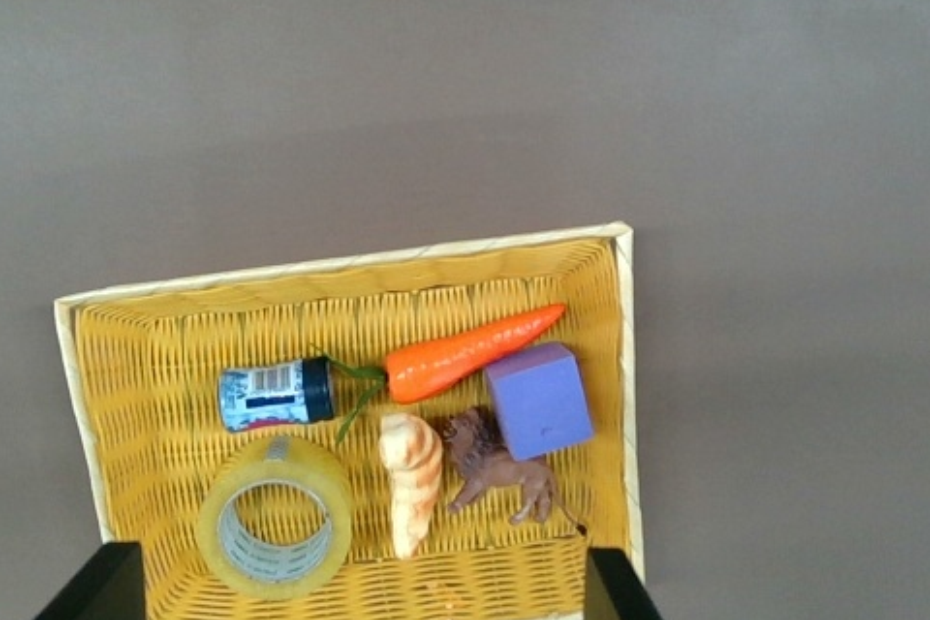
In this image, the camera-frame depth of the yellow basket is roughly fifty-six centimetres.
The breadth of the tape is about eleven centimetres.
